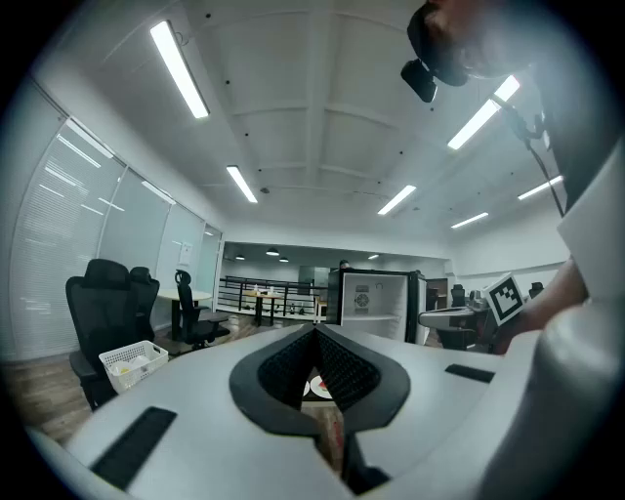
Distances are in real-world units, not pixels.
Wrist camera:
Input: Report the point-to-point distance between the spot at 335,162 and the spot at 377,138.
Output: 1.1 metres.
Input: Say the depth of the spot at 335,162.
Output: 3.0 metres.
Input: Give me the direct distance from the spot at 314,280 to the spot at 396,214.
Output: 3.5 metres.
